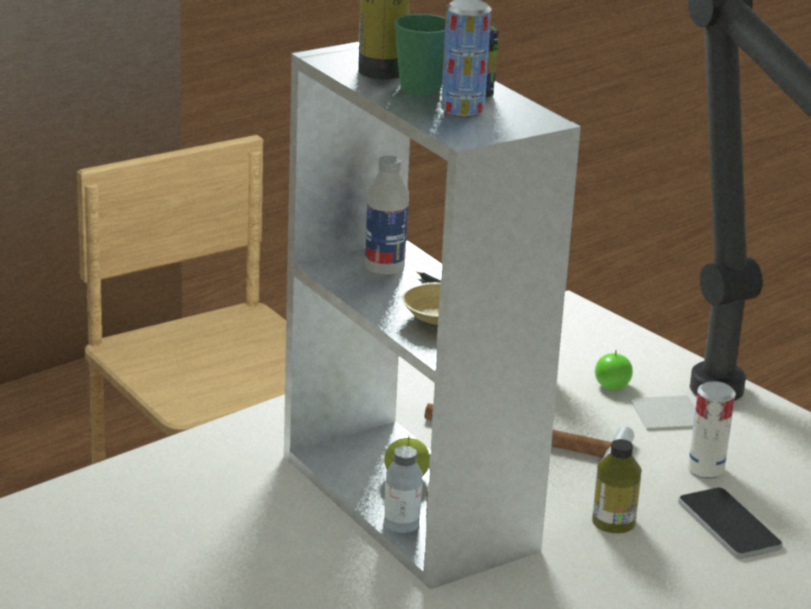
**Of the two, the cup near (421, 52) and pixel (266, 397), which is closest to the camera?**
The cup near (421, 52).

**So how far away from us is the bottle near (403, 491) in this picture?**
8.4 feet.

**Kindly provide the distance between the cup near (421, 52) and the bottle near (403, 491).**
1.9 feet.

**how far between pixel (266, 397) and pixel (660, 398)**
3.7 feet.

